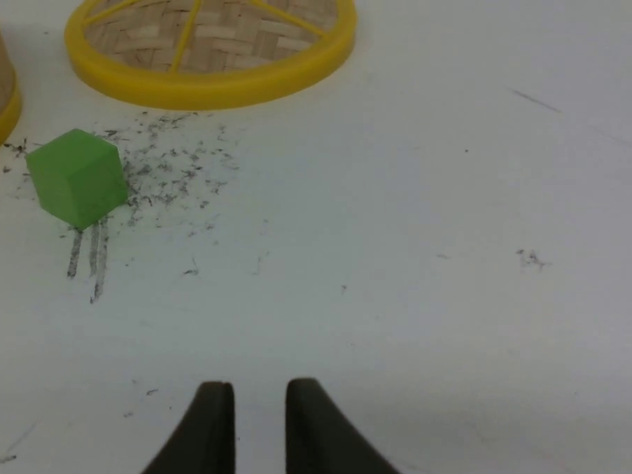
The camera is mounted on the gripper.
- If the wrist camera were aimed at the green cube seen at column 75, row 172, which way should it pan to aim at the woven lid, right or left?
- Right.
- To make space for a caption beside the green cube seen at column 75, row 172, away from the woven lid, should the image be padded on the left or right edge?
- Left.
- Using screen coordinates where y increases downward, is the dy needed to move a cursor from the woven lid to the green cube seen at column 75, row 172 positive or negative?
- Positive.
